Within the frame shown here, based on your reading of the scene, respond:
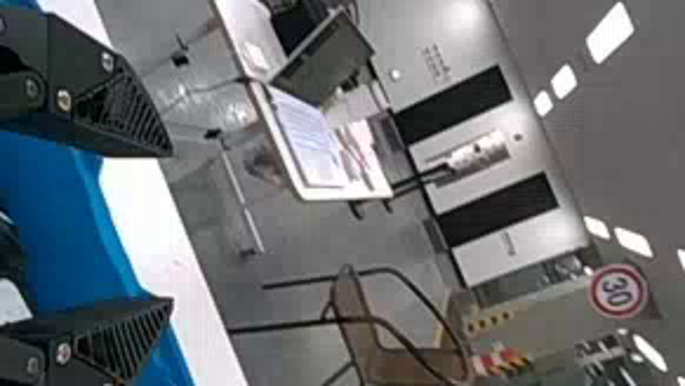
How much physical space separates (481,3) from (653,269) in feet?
15.623

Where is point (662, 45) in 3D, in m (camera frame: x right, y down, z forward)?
(2.432, -1.116, 3.953)

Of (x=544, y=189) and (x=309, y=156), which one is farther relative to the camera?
(x=544, y=189)

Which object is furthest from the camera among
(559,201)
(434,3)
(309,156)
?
(559,201)

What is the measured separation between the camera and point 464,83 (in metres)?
8.872

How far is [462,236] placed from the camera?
380.93 inches

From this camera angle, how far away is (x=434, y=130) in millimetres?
9144

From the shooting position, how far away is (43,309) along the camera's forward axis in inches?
11.38

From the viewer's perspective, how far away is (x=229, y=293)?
2.020 metres

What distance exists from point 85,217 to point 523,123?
9.360 m

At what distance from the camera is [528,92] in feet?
29.061

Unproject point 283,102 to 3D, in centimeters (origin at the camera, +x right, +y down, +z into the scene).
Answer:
(-13.5, -20.6, 118.4)

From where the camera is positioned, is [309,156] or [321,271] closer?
[309,156]

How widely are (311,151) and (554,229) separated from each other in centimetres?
916.1

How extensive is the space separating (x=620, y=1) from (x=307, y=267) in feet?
11.635

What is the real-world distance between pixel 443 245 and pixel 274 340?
7802 millimetres

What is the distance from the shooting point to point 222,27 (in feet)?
3.570

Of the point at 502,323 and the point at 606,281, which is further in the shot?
the point at 502,323

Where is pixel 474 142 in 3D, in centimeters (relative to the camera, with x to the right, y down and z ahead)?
(233.1, -88.7, 915.1)

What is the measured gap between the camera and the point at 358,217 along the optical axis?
4.707 metres

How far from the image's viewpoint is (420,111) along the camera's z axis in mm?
9060

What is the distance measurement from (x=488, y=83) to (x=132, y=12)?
7488mm

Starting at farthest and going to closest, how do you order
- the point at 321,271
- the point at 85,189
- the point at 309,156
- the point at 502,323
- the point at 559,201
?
1. the point at 559,201
2. the point at 502,323
3. the point at 321,271
4. the point at 309,156
5. the point at 85,189
